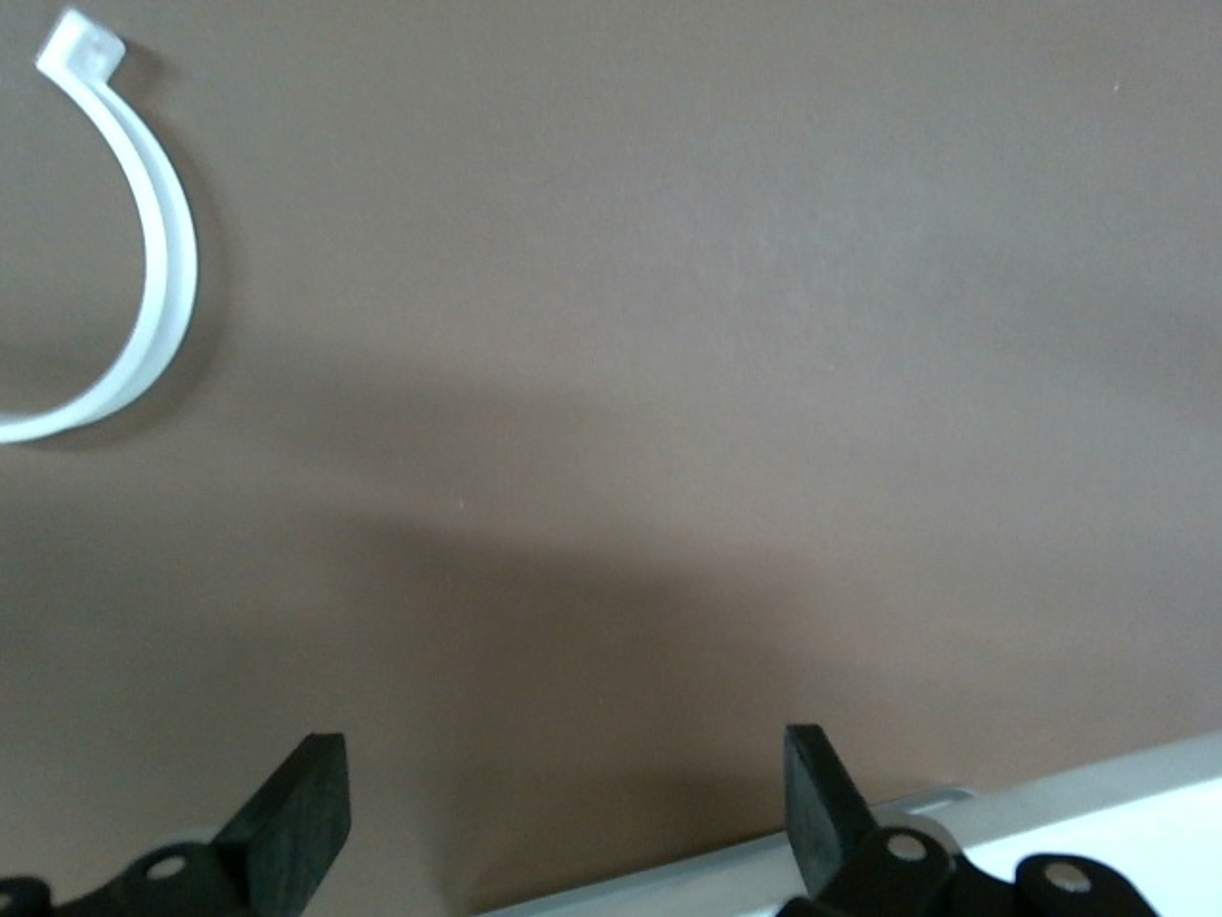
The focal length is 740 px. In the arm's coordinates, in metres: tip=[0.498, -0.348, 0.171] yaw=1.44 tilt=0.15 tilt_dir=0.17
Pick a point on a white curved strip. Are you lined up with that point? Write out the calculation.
White curved strip: pixel (151, 251)
Spot straight below the gripper: (576, 515)
Error right in the image: about -0.161 m
Error up in the image: about 0.119 m
Image right, in the arm's axes = (cos(yaw), sin(yaw)) = (cos(1.44), sin(1.44)) = (0.130, 0.991)
Image up, in the arm's axes = (-sin(yaw), cos(yaw)) = (-0.991, 0.130)
Move = error right * image right + error up * image up = -0.161 * (0.130, 0.991) + 0.119 * (-0.991, 0.130) = (-0.139, -0.144) m
Target = tip + move = (0.498, -0.348) + (-0.139, -0.144) = (0.359, -0.492) m
Distance to move = sqrt((-0.139)^2 + (-0.144)^2) = 0.200 m
Lined up (within 0.02 m)? 0.200 >= 0.02, so no
